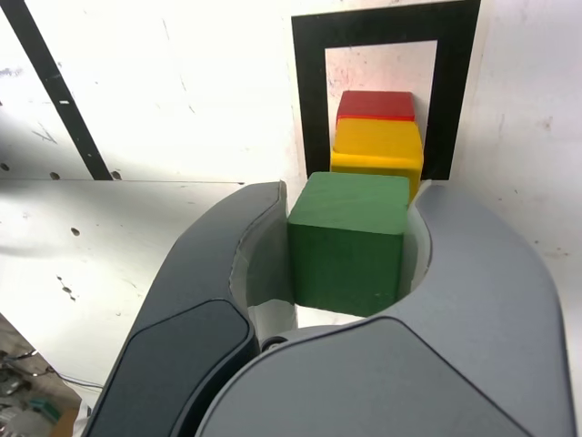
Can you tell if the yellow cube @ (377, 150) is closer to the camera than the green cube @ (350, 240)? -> No
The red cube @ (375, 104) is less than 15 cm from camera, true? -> No
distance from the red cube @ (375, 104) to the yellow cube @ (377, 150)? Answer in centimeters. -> Close to 5.3 cm.
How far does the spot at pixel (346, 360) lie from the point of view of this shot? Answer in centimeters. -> 5.7 cm, roughly.
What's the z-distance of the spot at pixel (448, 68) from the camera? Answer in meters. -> 0.197 m or so.
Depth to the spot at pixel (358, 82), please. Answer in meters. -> Close to 0.212 m.
